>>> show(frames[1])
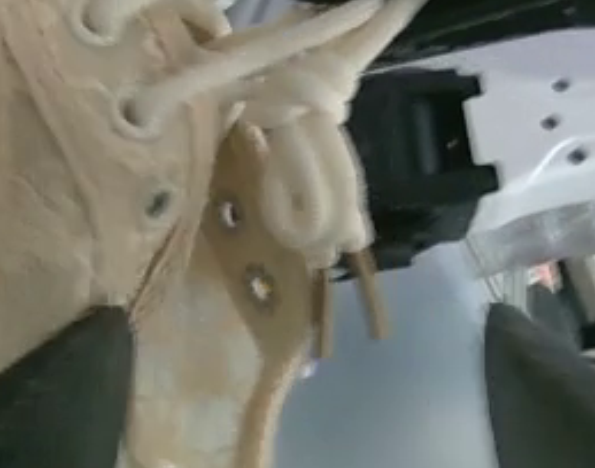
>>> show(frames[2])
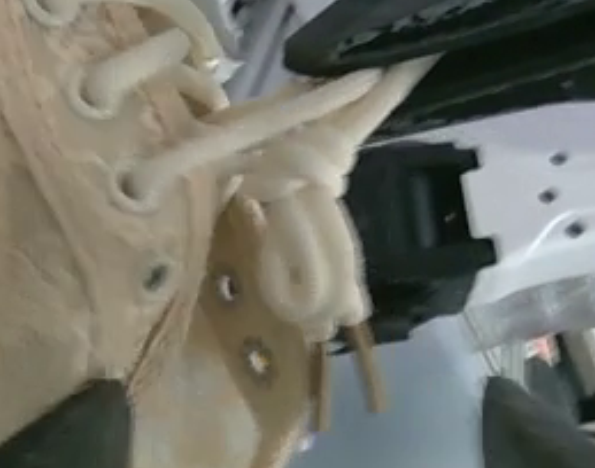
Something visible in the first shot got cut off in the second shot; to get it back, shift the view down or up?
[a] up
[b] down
[b]
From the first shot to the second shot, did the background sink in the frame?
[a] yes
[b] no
[a]
